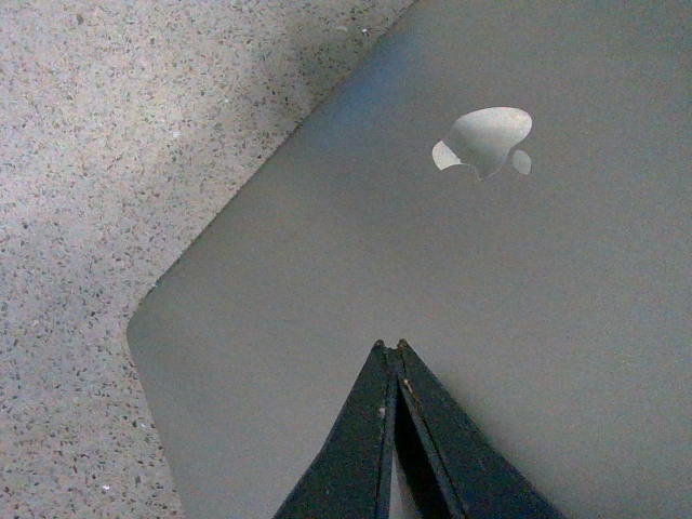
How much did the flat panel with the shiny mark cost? Can't tell from the photo.
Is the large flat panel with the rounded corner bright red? No, it's grey.
Does the point at 423,425 appear deeper in the image than the point at 110,230? Reply YES or NO. NO
Camera distance of the lid at 302,260? In cm, please. Number only. 19.4
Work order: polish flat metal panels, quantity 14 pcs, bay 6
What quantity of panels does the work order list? 14 pcs
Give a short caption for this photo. Gripper above a flat panel on a speckled surface
